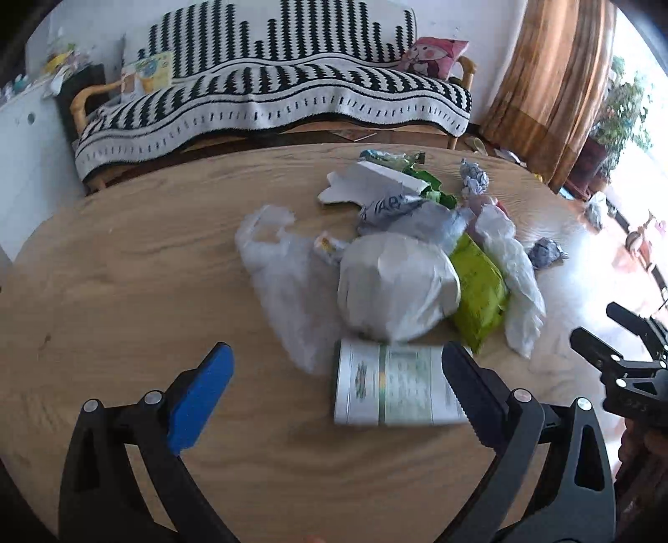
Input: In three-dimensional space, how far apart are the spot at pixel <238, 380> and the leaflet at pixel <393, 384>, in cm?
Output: approximately 10.5 centimetres
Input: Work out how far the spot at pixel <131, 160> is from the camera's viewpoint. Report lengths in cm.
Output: approximately 62.6 centimetres
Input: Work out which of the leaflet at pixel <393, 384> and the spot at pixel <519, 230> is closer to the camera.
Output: the leaflet at pixel <393, 384>
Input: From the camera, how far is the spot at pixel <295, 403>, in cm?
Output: approximately 15.4 centimetres
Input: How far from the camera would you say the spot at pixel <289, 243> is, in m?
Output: approximately 0.203 metres
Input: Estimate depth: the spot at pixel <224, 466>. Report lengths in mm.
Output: approximately 120 millimetres
